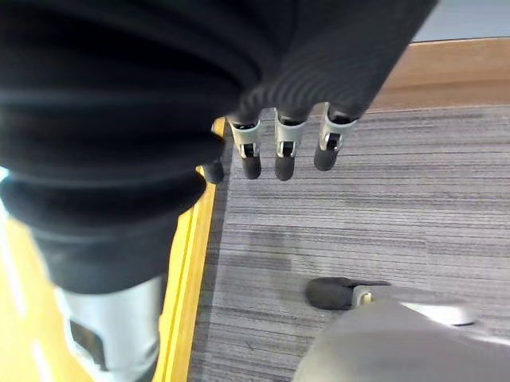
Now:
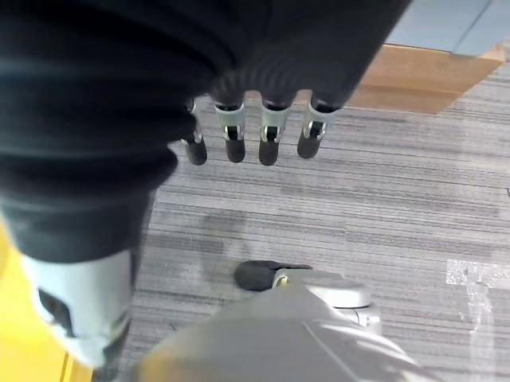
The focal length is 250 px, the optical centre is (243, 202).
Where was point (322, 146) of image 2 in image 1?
[387, 153]
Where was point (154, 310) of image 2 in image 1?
[230, 328]
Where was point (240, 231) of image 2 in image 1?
[306, 247]
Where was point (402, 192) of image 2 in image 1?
[490, 195]
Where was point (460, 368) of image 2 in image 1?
out of view
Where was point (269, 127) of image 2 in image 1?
moved
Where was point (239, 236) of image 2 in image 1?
[306, 253]
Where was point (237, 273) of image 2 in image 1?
[308, 291]
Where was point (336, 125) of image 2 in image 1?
[401, 129]
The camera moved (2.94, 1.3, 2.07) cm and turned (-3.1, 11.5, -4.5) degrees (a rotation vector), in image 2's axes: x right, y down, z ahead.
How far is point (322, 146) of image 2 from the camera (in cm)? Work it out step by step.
Match in image 1: (387, 153)
Lens distortion: small
Corrected for the turn = (387, 153) rotated by (3.1, -11.5, 4.5) degrees = (331, 153)
Parallax in x = 331 - 322 = 9 px, too small to triangulate
Estimated depth ≈ 64.1 cm
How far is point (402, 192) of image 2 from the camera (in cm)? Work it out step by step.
Match in image 1: (490, 195)
Lens distortion: small
Corrected for the turn = (490, 195) rotated by (3.1, -11.5, 4.5) degrees = (407, 198)
Parallax in y = 198 - 192 = 6 px, too small to triangulate
Estimated depth ≈ 61.5 cm
